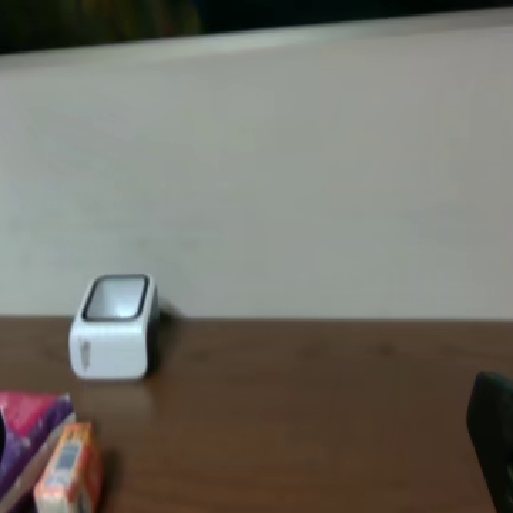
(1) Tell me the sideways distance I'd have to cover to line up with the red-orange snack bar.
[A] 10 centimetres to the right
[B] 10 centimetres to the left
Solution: [B] 10 centimetres to the left
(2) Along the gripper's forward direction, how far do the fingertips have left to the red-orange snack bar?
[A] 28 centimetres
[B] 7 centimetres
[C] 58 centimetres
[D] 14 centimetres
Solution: [D] 14 centimetres
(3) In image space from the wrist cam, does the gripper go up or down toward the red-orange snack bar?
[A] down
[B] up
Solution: [A] down
